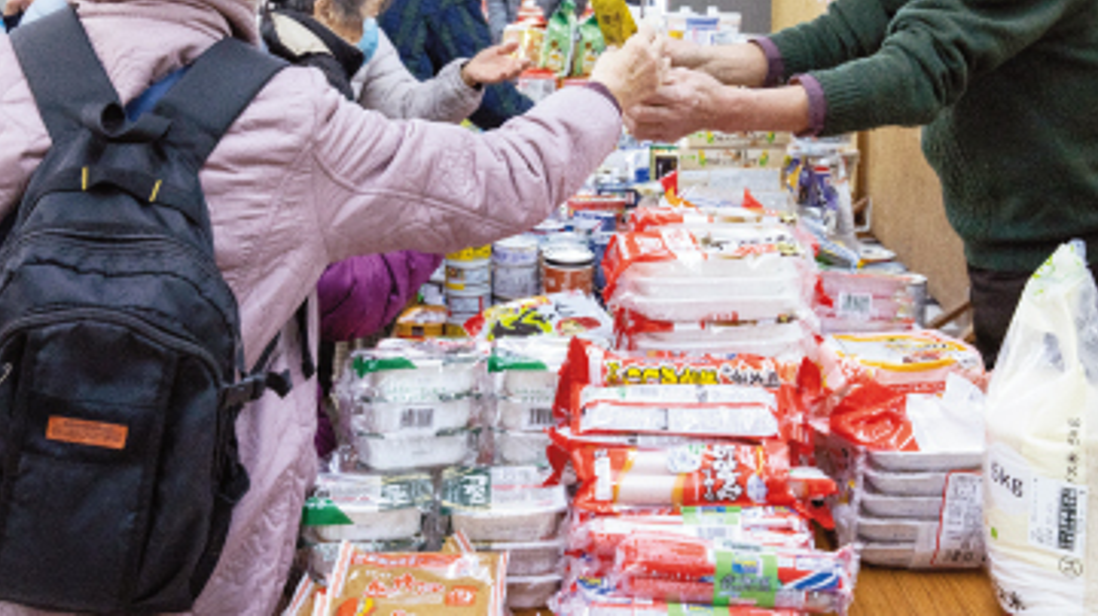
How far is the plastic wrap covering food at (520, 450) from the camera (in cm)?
169.0
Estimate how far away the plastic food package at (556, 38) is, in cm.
388.7
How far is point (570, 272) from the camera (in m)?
2.42
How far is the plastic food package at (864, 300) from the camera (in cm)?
225.2
